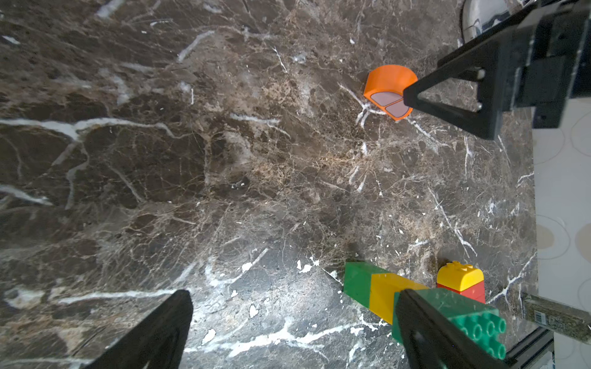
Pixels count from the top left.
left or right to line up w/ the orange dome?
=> right
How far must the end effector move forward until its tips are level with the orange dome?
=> about 20.0 cm
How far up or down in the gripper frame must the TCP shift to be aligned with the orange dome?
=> 8.2 cm up
